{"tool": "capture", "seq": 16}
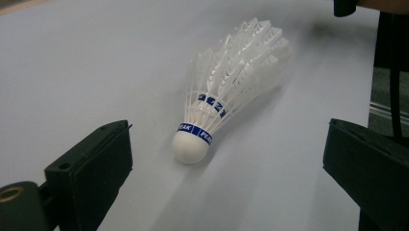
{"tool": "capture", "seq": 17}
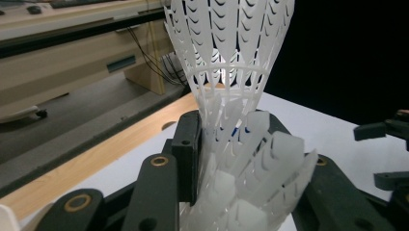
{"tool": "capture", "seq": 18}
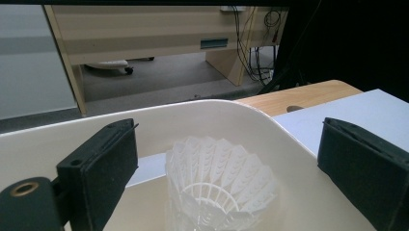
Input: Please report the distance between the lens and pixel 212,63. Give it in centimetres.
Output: approx. 201.8 centimetres
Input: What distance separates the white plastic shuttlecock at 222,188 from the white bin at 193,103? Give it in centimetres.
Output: approx. 6.0 centimetres
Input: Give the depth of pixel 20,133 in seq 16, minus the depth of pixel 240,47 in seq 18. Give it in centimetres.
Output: -139.0 centimetres
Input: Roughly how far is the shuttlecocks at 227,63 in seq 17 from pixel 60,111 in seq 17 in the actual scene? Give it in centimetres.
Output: approx. 194.9 centimetres
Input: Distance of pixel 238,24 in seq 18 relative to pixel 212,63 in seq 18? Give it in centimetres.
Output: approx. 61.5 centimetres
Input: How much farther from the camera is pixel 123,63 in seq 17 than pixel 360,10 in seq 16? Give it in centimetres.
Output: 111.6 centimetres
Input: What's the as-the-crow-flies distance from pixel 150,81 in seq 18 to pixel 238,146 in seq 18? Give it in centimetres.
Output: approx. 162.8 centimetres
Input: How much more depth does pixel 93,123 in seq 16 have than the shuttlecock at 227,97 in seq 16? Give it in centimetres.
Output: approx. 3.2 centimetres
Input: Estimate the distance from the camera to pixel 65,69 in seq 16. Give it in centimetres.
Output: approx. 23.4 centimetres
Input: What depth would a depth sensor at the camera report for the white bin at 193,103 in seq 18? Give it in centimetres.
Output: approx. 13.1 centimetres
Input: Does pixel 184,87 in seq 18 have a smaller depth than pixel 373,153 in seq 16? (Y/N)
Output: N
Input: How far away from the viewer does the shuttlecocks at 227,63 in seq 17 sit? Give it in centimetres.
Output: approx. 8.9 centimetres
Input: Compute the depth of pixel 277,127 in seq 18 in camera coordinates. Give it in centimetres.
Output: approx. 11.9 centimetres
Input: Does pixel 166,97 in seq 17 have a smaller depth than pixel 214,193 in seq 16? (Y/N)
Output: N
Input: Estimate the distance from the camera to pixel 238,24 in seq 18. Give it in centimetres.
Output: approx. 143.7 centimetres
